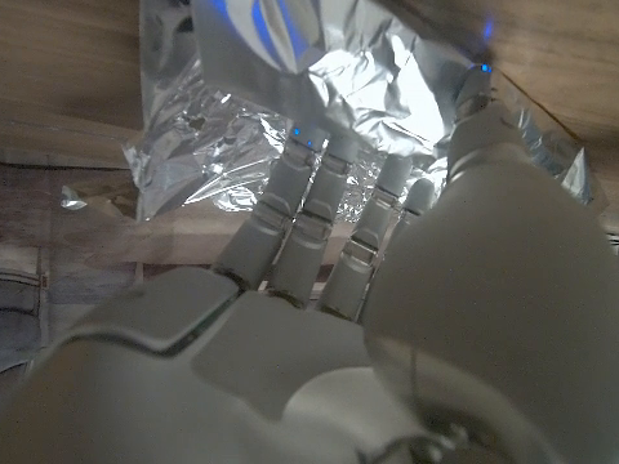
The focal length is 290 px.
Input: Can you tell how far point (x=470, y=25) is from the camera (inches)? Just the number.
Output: 3.1
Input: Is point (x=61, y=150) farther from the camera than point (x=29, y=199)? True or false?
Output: False
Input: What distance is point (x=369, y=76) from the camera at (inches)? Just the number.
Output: 3.8
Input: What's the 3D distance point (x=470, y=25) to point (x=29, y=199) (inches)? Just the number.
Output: 31.2
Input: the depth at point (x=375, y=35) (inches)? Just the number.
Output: 3.5
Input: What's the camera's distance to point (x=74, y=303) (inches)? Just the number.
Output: 25.1
